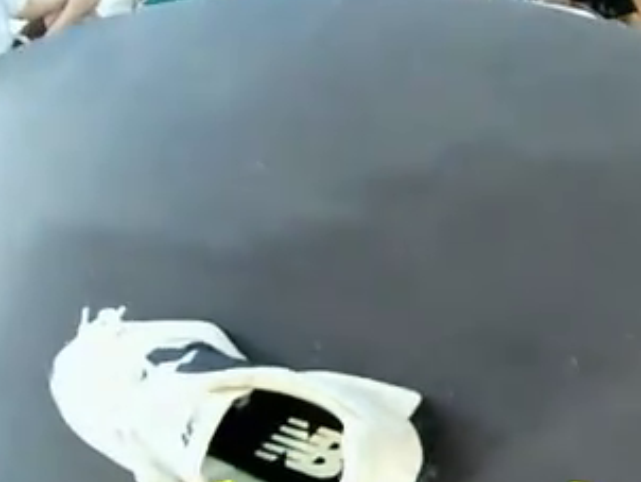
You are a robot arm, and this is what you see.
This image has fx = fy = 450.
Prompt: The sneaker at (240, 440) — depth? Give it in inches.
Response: 9.9 in

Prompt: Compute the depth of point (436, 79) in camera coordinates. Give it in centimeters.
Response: 35.2 cm

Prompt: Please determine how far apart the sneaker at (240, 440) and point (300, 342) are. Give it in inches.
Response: 3.2 in

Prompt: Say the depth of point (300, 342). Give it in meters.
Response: 0.304 m

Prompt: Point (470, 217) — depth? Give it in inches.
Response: 11.9 in

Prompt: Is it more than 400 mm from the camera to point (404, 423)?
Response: no

